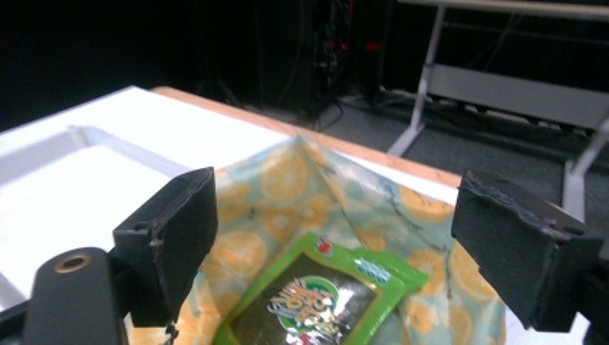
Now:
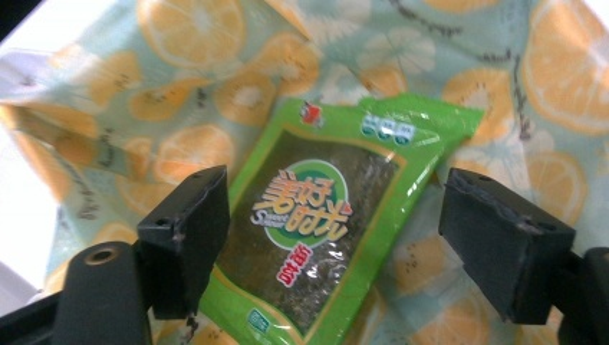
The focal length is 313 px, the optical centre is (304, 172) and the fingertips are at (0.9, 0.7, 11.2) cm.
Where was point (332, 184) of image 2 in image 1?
[332, 297]
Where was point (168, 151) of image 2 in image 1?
[222, 242]
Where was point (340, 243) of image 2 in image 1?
[333, 337]
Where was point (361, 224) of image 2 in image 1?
[348, 328]
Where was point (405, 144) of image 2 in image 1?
[383, 283]
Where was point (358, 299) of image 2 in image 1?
out of view
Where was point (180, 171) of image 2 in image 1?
[230, 259]
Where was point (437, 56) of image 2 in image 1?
[408, 237]
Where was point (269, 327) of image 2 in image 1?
out of view
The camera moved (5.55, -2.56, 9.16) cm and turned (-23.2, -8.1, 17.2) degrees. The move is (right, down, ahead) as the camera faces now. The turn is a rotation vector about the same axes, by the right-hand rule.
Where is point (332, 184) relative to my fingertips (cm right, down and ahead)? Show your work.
In image 1: (332, 297)
Lens distortion: small
With the camera's turn undone = (332, 297) rotated by (23.2, 8.1, -17.2) degrees = (390, 148)
Shift in x = 390 - 332 = 58 px
Pixels from centre = 390 - 304 = 86 px
Depth = (focal length × move right - pixels from centre × move ahead) / shift = (313 × 5.55 - 86 × 9.16) / 58 = (1737.15 - 787.76) / 58 = 949.39 / 58 = 16.4 cm
Right of the camera = (x - centre x) × depth / focal length = (332 - 304) × 16.4 / 313 = 1.5 cm
Down from the camera = (y - centre y) × depth / focal length = (184 - 172) × 16.4 / 313 = 0.6 cm
From the fingertips = (right, down, depth) - fingertips = (1.5, 0.6, 16.4) - (0.9, 0.7, 11.2) = (0.6, -0.1, 5.2) cm
Is that point where the fingertips would close? no
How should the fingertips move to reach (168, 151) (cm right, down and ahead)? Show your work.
In image 1: (222, 242)
Lens distortion: small
With the camera's turn undone = (222, 242) rotated by (23.2, 8.1, -17.2) degrees = (273, 129)
Shift in x = 273 - 168 = 105 px
Pixels from centre = 273 - 304 = -31 px
Depth = (focal length × move right - pixels from centre × move ahead) / shift = (313 × 5.55 - (-31) × 9.16) / 105 = (1737.15 - (-283.96)) / 105 = 2021.11 / 105 = 19.2 cm
Right of the camera = (x - centre x) × depth / focal length = (168 - 304) × 19.2 / 313 = -8.3 cm
Down from the camera = (y - centre y) × depth / focal length = (151 - 172) × 19.2 / 313 = -1.3 cm
From the fingertips = (right, down, depth) - fingertips = (-8.3, -1.3, 19.2) - (0.9, 0.7, 11.2) = (-9.2, -2.0, 8.0) cm
Is that point where the fingertips would close? no
